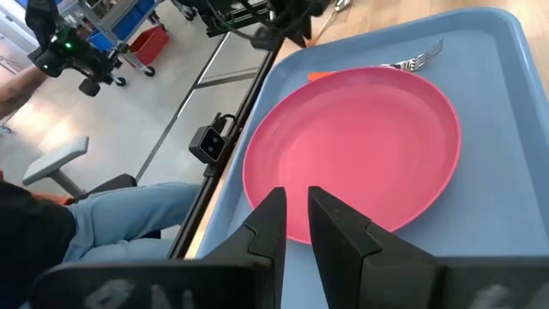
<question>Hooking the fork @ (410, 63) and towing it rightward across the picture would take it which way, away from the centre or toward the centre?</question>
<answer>away from the centre</answer>
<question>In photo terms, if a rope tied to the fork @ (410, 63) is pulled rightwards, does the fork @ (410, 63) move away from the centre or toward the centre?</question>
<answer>away from the centre</answer>
